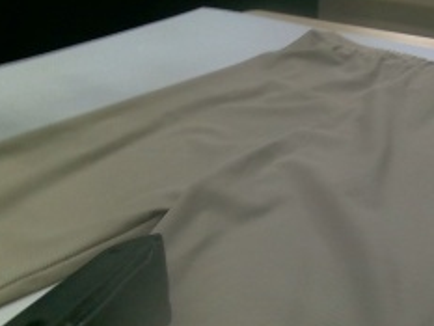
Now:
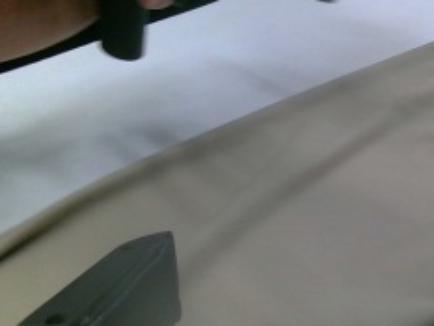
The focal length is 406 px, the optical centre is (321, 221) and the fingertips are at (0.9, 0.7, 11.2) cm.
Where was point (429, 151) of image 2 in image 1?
[180, 138]
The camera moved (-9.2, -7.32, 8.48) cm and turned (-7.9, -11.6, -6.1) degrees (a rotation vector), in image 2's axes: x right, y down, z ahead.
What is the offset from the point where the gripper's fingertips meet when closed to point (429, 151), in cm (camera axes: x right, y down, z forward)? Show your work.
Same point in image 1: (180, 138)
Lens distortion: small
Corrected for the turn = (180, 138) rotated by (7.9, 11.6, 6.1) degrees = (276, 73)
Disparity in x = 276 - 429 = -153 px
Pixels from centre = 276 - 321 = -45 px
Depth = (focal length * move right - pixels from centre * move ahead) / disparity = (406 * (-9.2) - (-45) * 8.48) / (-153) = (-3735.2 - (-381.6)) / (-153) = -3353.6 / (-153) = 21.9 cm
Right of the camera = (x - centre x) * depth / focal length = (429 - 321) * 21.9 / 406 = 5.8 cm
Down from the camera = (y - centre y) * depth / focal length = (151 - 221) * 21.9 / 406 = -3.8 cm
From the fingertips = (right, down, depth) - fingertips = (5.8, -3.8, 21.9) - (0.9, 0.7, 11.2) = (4.9, -4.5, 10.7) cm
Between the fingers? no
